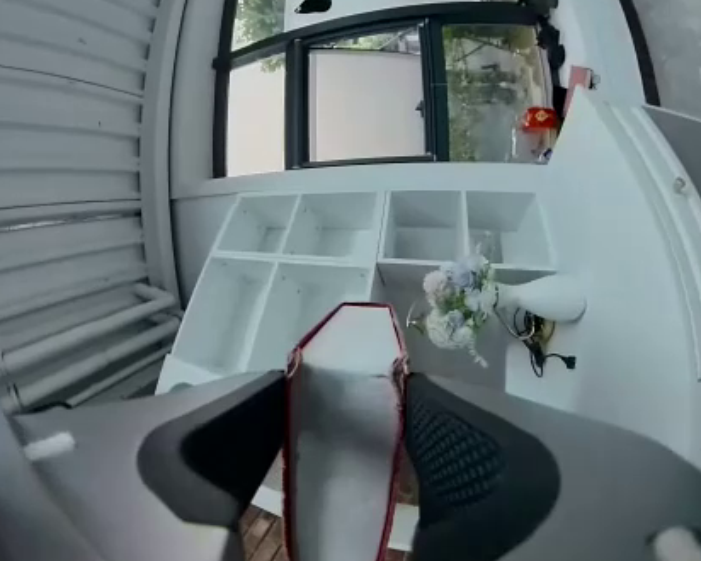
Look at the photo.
Which is at less depth: the surface at <247, 87> or the surface at <378, 408>? Answer in JSON.
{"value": "surface at <378, 408>"}
How far is the surface at <545, 356> from me, looking through this camera (m)? Answer in JSON.
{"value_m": 0.599}
I'd like to know the distance between the surface at <378, 408> and the surface at <121, 232>. Give it in m. Answer in JSON.
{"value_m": 2.066}
camera to the surface at <327, 344> distance pls
Give it in m. Answer in JSON.
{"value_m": 0.106}
